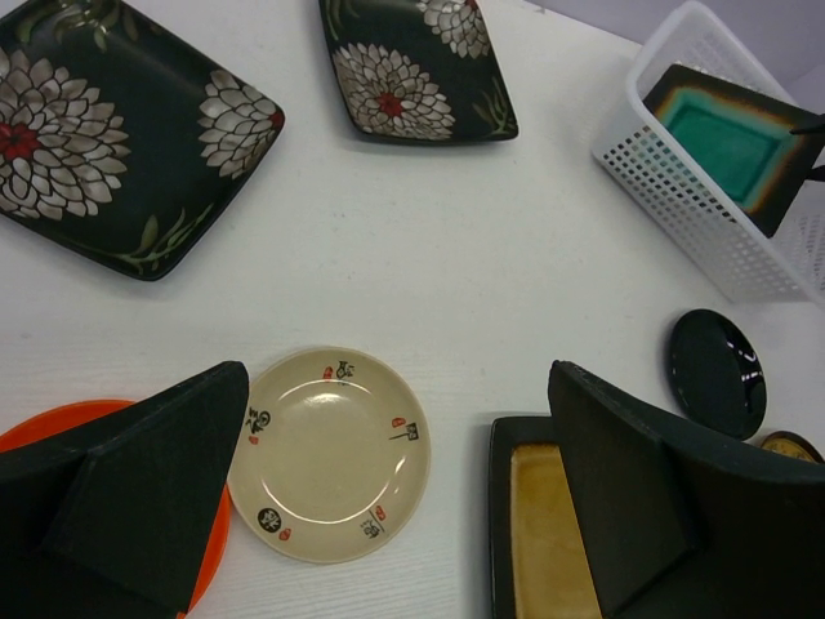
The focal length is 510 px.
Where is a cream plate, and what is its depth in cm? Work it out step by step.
Location: (329, 451)
Endpoints: (307, 561), (360, 352)
Size in the image = √((360 − 307)² + (561 − 352)²) = 216 px
Actual size ≈ 15.1 cm
Depth = focal length × actual size ÷ size in the image = 510 × 15.1 ÷ 216 = 35.7 cm
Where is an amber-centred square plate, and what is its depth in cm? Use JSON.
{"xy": [542, 522], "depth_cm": 42.6}
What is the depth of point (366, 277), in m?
0.428
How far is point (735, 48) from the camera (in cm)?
61.0
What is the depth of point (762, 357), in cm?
61.4
